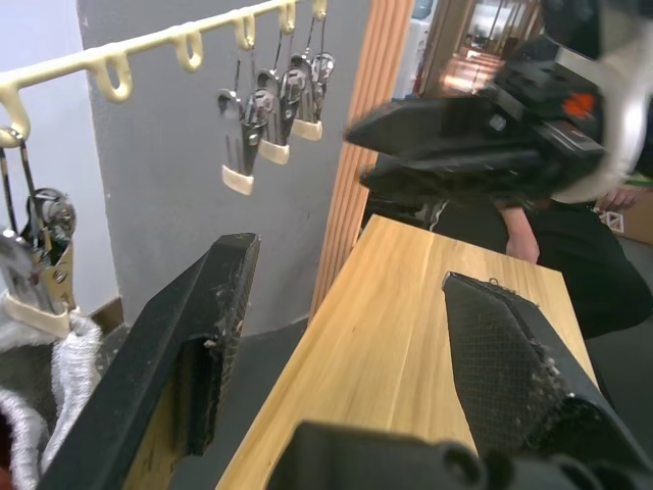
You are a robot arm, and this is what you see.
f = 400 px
- Which is farther from the spot the photo was taken from, the spot at pixel <558, 421> or the spot at pixel <388, 111>? Answer in JSON.
- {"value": "spot at pixel <388, 111>"}
- Depth to the spot at pixel <561, 323>, please. (in meters) Answer in JSON.
- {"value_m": 0.444}
- How much distance separates the camera from the spot at pixel <197, 429>? (in meters) Answer in JSON.
- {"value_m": 0.067}
- From where this photo was taken, how far away is the spot at pixel <429, 340>? (in meters) Answer in JSON.
- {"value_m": 0.407}
- How much is the distance from the spot at pixel <560, 349> to the spot at pixel <414, 379>? (in meters) Answer in JSON.
- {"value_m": 0.315}
- Depth of the spot at pixel <560, 349> from the viewer? (in meters) Answer in JSON.
- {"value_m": 0.068}
